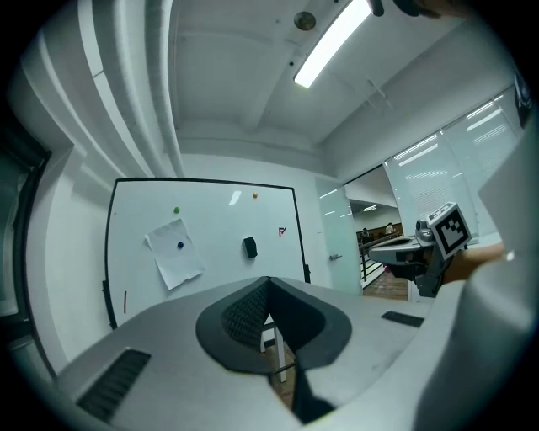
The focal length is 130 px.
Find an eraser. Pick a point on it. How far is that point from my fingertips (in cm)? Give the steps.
Where the fingertips would meet: at (277, 274), depth ≈ 11.0 cm
Eraser: at (249, 247), depth ≈ 68.4 cm
Forward = object depth - fingertip depth = 68.4 - 11.0 = 57.4 cm
Right of the fingertips ≈ -11.4 cm
Down from the fingertips ≈ 12.4 cm
Straight-line distance = sqrt(forward^2 + right^2 + down^2) = sqrt(57.4^2 + (-11.4)^2 + 12.4^2) = 59.8 cm
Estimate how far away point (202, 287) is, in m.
0.56
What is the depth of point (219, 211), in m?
0.69
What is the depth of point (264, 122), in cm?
210.1
